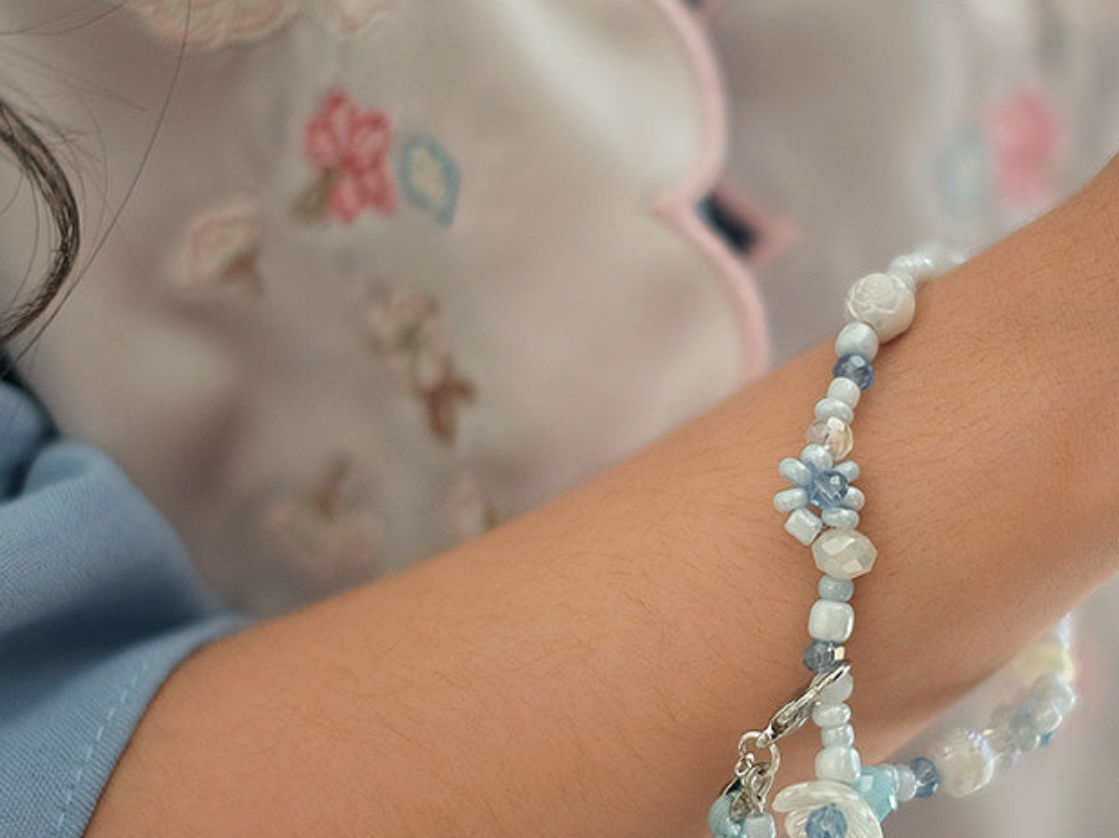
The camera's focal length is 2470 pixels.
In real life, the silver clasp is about 1.7 cm long.
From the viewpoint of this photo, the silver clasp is 23.0 cm away.
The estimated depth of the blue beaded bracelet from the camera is 22.5 cm.
